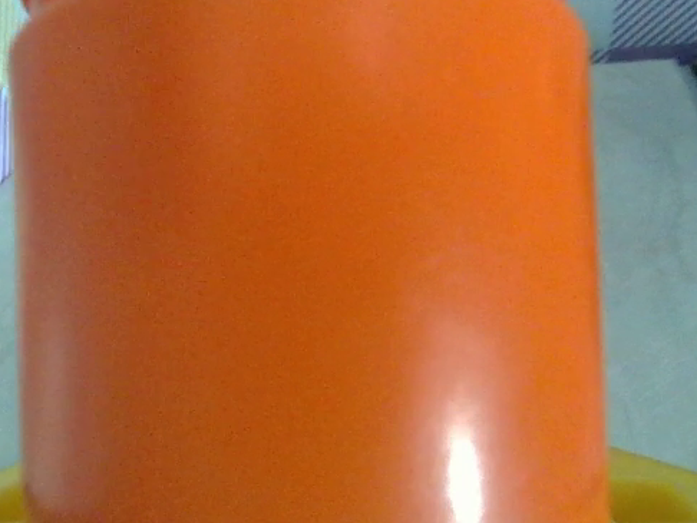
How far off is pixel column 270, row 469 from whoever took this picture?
4.8 cm

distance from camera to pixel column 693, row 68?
57.7 cm

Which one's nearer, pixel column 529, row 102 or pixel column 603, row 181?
pixel column 529, row 102

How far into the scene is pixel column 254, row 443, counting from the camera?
4.8 cm

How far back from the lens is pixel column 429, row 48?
4.7 cm

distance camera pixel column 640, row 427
30.3 cm

